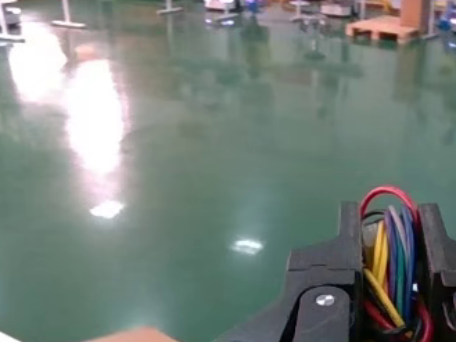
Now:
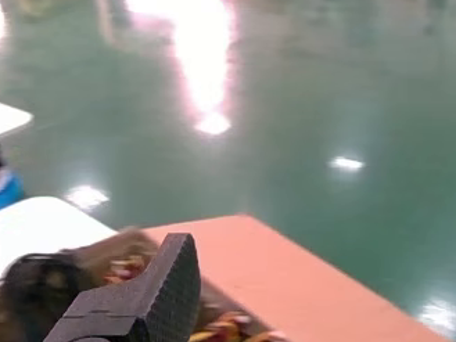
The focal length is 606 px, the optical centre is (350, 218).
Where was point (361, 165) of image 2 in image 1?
[258, 248]
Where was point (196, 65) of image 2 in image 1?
[91, 155]
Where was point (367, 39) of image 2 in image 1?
[262, 126]
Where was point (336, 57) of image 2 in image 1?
[232, 144]
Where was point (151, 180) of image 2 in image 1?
[47, 274]
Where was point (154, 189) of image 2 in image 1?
[50, 283]
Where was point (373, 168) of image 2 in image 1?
[271, 250]
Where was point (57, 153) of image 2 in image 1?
out of view
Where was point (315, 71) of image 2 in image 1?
[212, 158]
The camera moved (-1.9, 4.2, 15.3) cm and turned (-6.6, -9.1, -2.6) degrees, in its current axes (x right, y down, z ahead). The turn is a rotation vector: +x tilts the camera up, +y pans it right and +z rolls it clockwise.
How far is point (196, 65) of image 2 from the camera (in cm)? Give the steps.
Match in image 1: (91, 155)
Lens distortion: small
With the camera's turn undone = (91, 155) rotated by (6.6, 9.1, 2.6) degrees = (199, 79)
Shift in y = 79 - 65 = 14 px
Pixels from centre = 79 - 218 = -139 px
Depth = (focal length · move down - pixels from centre · move ahead) / shift = (606 · 4.2 - (-139) · 15.3) / 14 = (2545.2 - (-2126.7)) / 14 = 4671.9 / 14 = 333.7 cm
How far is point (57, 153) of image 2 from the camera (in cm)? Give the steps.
Match in image 1: out of view, so can't triangulate
Depth by eye ≈ 255.6 cm
